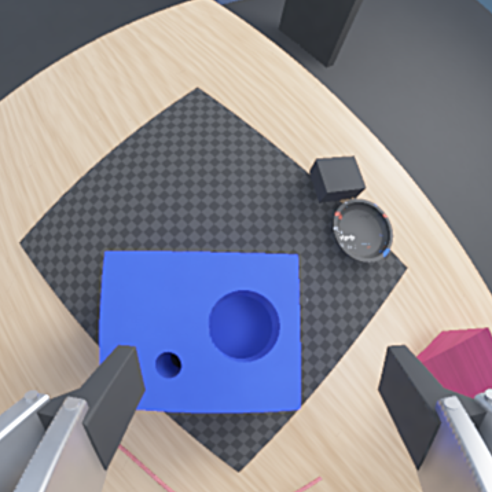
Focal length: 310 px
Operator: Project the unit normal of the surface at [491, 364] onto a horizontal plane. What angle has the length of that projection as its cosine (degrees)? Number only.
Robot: 46
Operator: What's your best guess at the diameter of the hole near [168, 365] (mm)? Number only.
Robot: 19
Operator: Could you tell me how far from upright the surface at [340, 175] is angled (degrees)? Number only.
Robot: 90
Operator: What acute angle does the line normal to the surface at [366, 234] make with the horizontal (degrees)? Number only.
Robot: 90
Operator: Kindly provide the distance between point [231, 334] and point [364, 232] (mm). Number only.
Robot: 172
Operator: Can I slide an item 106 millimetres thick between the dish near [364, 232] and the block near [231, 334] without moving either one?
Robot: nope
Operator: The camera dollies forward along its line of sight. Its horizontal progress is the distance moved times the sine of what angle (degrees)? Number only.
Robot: 17
